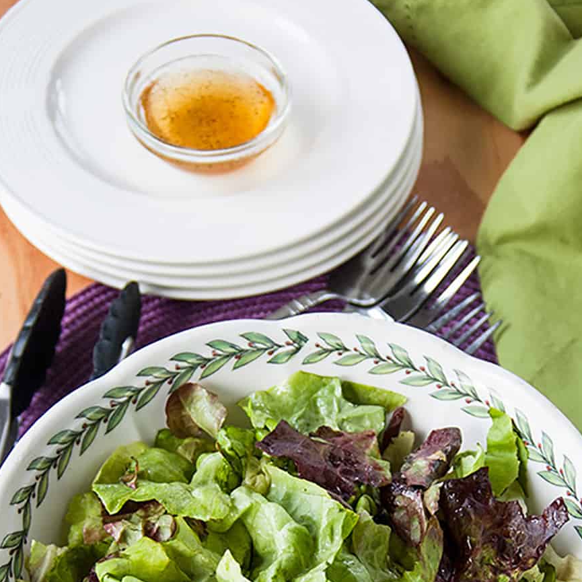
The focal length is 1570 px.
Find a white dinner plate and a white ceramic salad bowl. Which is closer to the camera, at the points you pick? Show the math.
White dinner plate: at (243, 267), depth ≈ 75.4 cm
White ceramic salad bowl: at (431, 404), depth ≈ 65.0 cm
Compare the depths: 65.0 < 75.4
Closer: white ceramic salad bowl
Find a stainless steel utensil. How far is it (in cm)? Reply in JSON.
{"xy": [376, 262], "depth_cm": 77.8}
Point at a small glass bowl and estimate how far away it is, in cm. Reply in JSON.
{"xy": [206, 62], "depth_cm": 82.4}
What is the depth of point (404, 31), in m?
0.83
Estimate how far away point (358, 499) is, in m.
0.62
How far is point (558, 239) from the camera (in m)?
0.77
